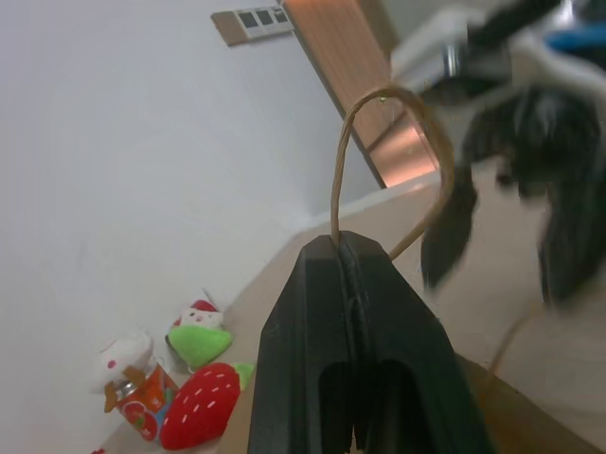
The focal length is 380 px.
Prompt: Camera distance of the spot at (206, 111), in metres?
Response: 0.86

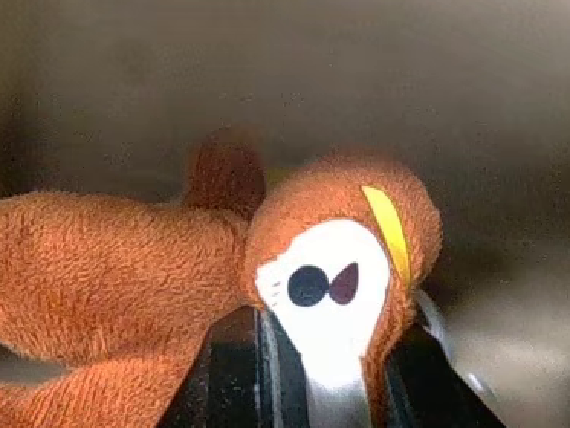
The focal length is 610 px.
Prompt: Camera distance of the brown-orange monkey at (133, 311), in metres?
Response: 0.10

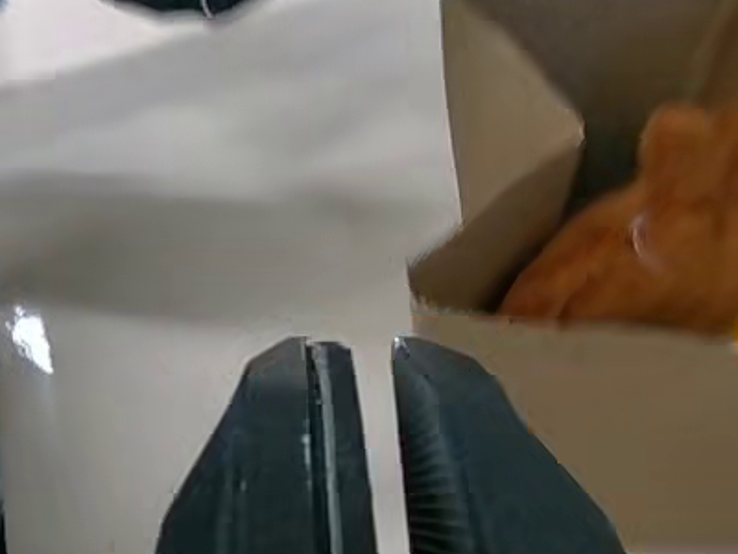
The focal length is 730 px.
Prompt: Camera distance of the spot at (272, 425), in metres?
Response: 0.07

